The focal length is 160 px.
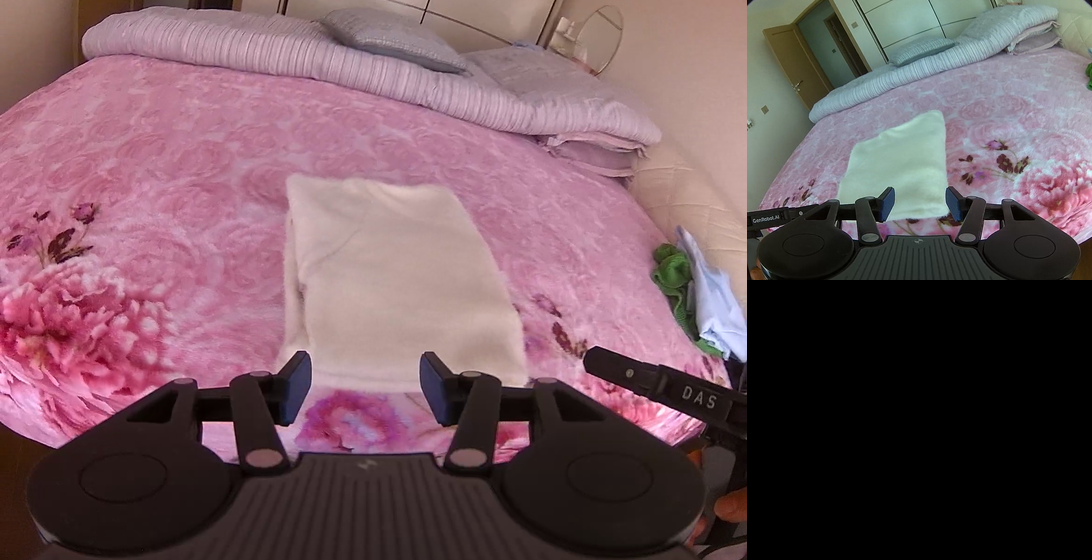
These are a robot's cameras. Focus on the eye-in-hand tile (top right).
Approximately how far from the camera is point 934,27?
61.84 inches

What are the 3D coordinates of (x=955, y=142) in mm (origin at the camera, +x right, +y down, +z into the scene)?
(79, 5, 359)

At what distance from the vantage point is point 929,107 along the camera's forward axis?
22.68 inches

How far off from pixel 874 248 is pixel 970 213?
49 mm

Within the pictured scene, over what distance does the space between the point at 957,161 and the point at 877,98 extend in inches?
27.60

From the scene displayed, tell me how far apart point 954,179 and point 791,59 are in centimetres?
205.1

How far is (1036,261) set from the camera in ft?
0.115

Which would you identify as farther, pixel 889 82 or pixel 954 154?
pixel 889 82

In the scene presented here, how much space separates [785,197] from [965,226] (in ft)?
2.301

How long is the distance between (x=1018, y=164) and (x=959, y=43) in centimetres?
85.8

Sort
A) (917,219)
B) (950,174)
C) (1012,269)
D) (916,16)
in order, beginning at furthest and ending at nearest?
(916,16), (950,174), (917,219), (1012,269)

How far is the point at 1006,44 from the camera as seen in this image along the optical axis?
669 mm

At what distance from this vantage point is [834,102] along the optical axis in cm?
97.3

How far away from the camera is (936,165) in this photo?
0.977 feet

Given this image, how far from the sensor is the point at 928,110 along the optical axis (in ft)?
1.868

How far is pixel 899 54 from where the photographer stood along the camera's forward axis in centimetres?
88.1

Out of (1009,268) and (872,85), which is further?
(872,85)

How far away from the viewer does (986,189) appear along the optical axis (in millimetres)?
238

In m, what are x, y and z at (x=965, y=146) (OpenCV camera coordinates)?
(0.094, 0.013, 0.336)

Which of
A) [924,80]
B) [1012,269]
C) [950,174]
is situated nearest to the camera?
[1012,269]

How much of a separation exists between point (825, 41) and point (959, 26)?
2.030 meters

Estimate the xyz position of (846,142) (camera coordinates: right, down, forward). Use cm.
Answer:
(-29.8, 0.5, 64.0)

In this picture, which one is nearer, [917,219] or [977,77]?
[917,219]
